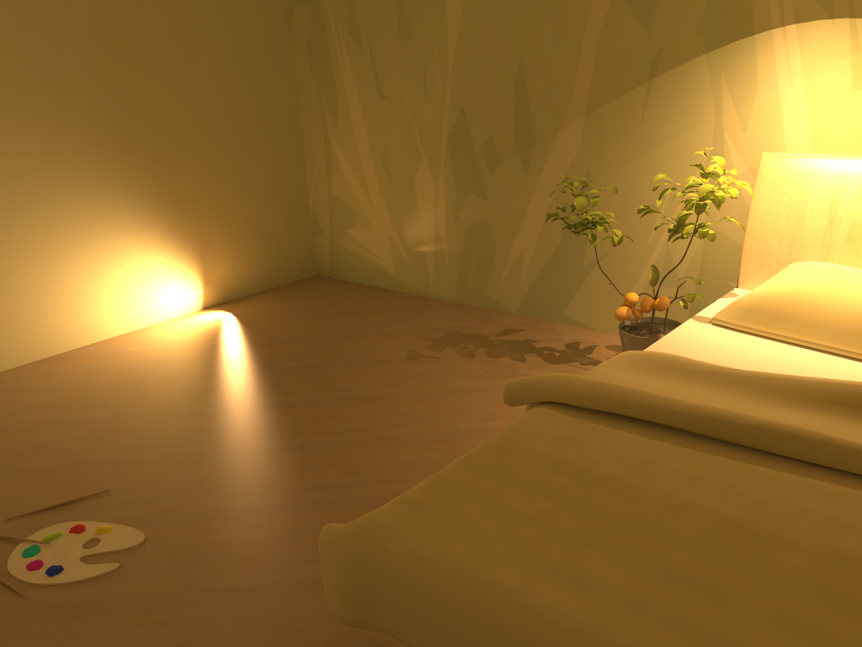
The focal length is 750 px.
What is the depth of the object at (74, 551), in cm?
216.8
